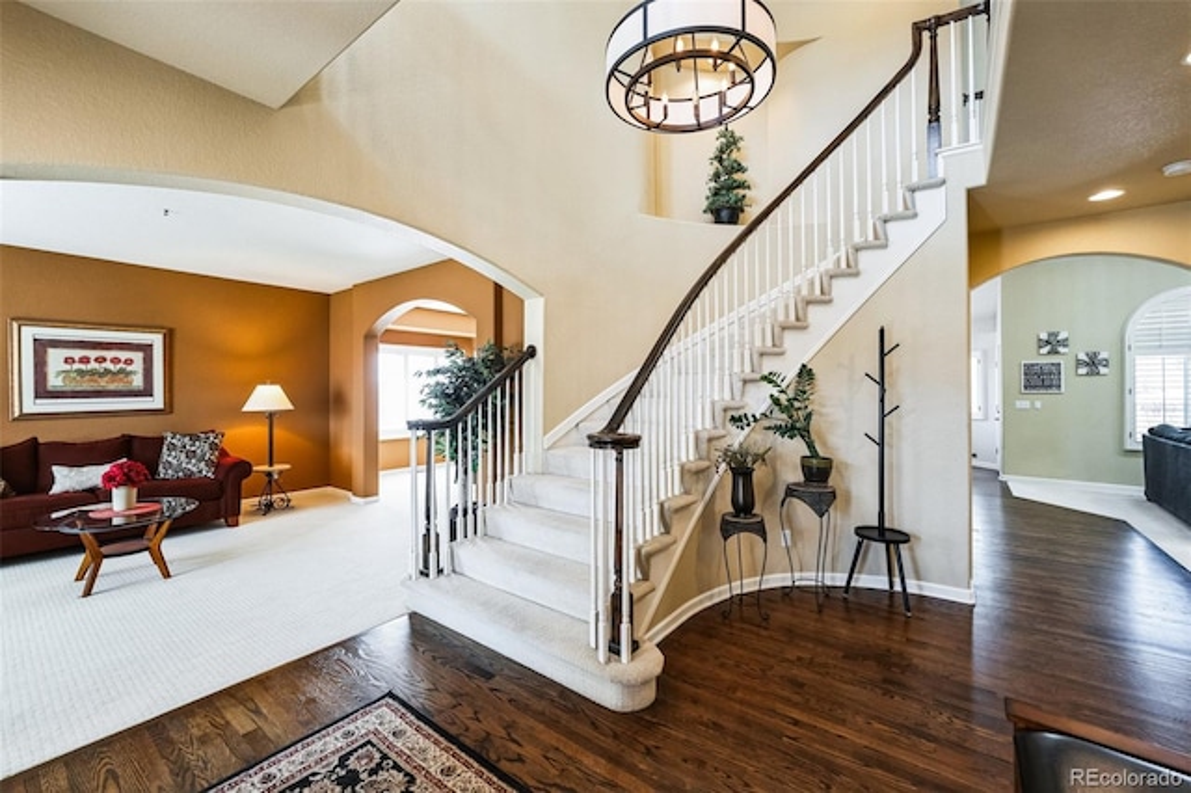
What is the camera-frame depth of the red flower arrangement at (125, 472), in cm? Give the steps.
Opposite edges: (100, 479), (149, 474)
True size parallel to the image plane ≈ 38.7 cm
Size in the image = sqrt((149 - 100)^2 + (479 - 474)^2) = 49 px
Focal length ≈ 500 px
Distance = focal length * true size / size in the image = 500 * 38.7 / 49 = 394.9 cm
